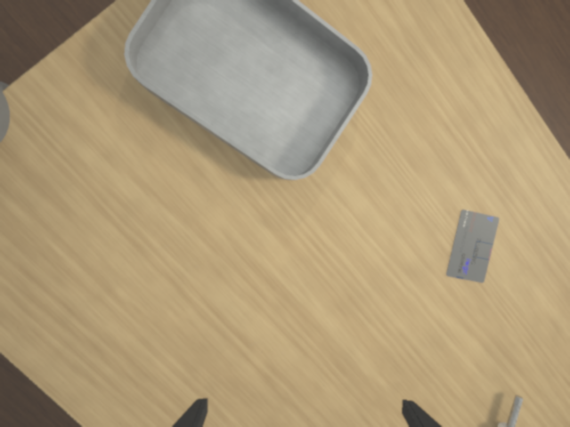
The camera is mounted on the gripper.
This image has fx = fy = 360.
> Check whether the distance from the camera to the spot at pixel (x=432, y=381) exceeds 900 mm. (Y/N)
N.
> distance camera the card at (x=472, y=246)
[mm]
454 mm.
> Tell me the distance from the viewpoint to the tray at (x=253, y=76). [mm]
396 mm.
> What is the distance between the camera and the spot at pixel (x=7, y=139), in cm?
36.9 cm.
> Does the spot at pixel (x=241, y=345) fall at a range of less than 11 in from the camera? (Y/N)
N.
